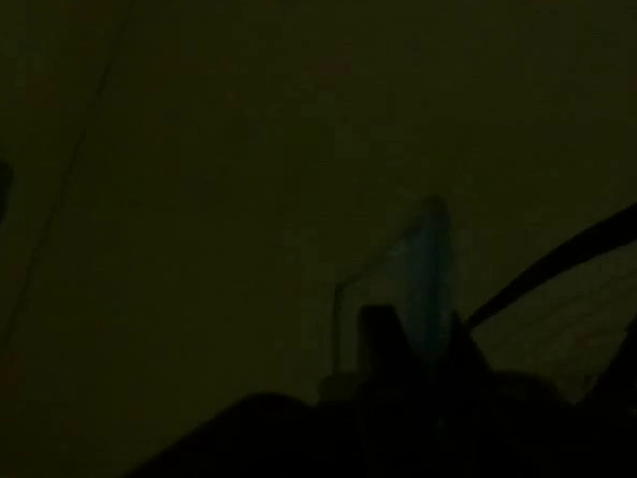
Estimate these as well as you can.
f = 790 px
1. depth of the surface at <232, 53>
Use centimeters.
Around 88.5 centimeters.
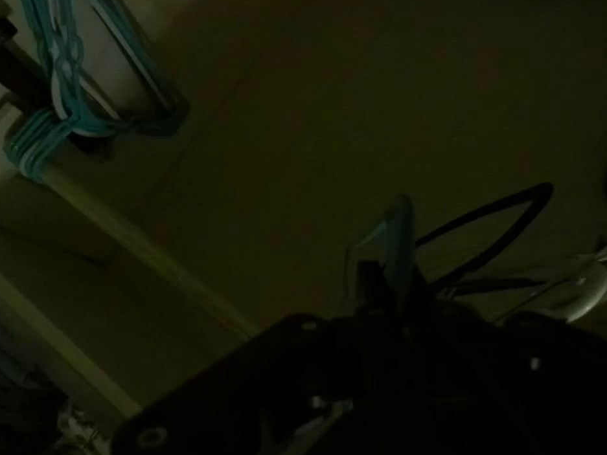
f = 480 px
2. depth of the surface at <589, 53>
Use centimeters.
Around 90.8 centimeters.
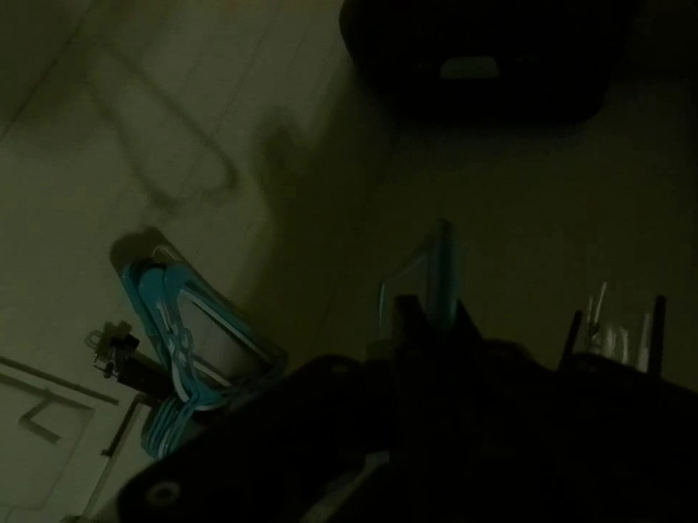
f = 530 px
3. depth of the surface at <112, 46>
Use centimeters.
Around 68.4 centimeters.
